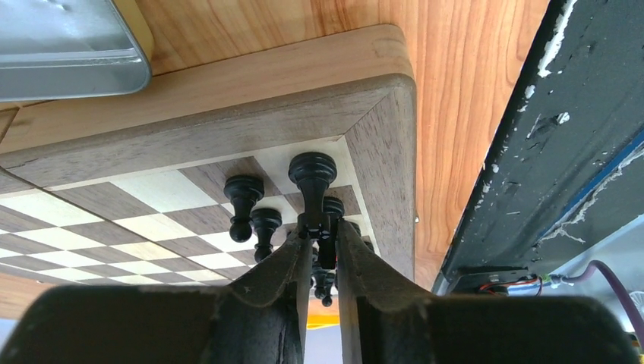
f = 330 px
Prompt: In three-dimensional space, how far apart are the point at <276, 281> and the point at <516, 275>, in inches? Return JSON.
Response: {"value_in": 15.1}

Prompt: What's the camera depth reading for the point at <543, 114>, in inches? Return JSON.
Response: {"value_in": 5.5}

Prompt: Need the camera-distance difference: the point at <222, 242> minus the point at <522, 148>. Use inches. Return JSON.
Response: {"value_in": 1.1}

Prompt: From this vantage point, how far off is the point at <92, 249>, in inches? Return JSON.
Response: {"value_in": 7.6}

Prompt: From the camera's point of view, which is nearer: the point at <478, 202> or the point at <276, 281>? Return JSON.
Response: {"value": "point at <276, 281>"}

Prompt: For this image, determine the depth of the point at <516, 275>. Use inches. Return JSON.
Response: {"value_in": 14.8}

Prompt: how far apart the point at <543, 114> and the point at <522, 148>
Use inches. Return JSON.
Response: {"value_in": 1.0}

Prompt: how far away is the point at <478, 202> from the point at <92, 249>
Use inches. Return JSON.
Response: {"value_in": 9.5}

